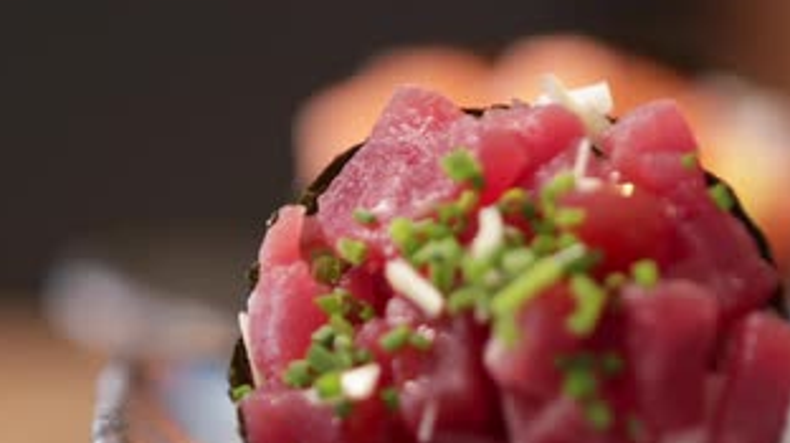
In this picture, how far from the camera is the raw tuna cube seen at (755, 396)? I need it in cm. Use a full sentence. The range from the camera to the raw tuna cube seen at (755, 396) is 29.9cm.
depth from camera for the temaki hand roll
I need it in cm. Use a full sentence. Looking through the camera, the temaki hand roll is about 28.8cm away.
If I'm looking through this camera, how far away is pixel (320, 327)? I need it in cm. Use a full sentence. The range from the camera to pixel (320, 327) is 31.4cm.
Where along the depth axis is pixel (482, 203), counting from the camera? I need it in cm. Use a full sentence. Relative to the camera, pixel (482, 203) sits at a depth of 30.8cm.
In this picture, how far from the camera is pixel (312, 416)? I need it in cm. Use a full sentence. The camera depth at pixel (312, 416) is 30.6cm.
